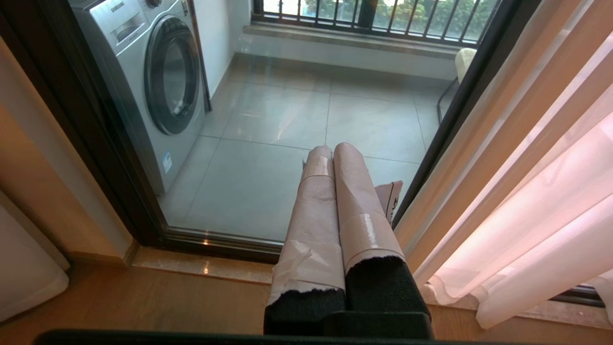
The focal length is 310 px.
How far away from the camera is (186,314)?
0.961m

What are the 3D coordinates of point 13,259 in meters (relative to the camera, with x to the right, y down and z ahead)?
(-0.817, 0.236, 0.844)

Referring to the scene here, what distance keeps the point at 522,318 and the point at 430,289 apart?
1.015 ft

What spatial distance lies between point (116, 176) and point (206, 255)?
396mm

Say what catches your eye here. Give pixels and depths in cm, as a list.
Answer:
- stone sill (200, 269): 103.8 cm

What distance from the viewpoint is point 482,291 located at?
3.163ft

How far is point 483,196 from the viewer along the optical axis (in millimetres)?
606

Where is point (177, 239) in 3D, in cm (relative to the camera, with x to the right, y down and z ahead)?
(-45.5, 22.7, 107.2)

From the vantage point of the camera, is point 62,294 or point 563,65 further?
point 62,294

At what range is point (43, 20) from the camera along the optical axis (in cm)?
56.6

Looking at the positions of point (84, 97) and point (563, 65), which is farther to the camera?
point (84, 97)

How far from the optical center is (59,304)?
972mm

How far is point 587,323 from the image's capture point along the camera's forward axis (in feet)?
3.315

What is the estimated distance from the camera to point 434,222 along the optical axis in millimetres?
620

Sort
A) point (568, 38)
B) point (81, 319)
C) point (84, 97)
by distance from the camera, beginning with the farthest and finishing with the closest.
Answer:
1. point (81, 319)
2. point (84, 97)
3. point (568, 38)

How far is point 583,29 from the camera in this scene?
0.368 m

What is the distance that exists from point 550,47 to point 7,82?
0.931m

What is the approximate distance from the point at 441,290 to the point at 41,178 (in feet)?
3.900
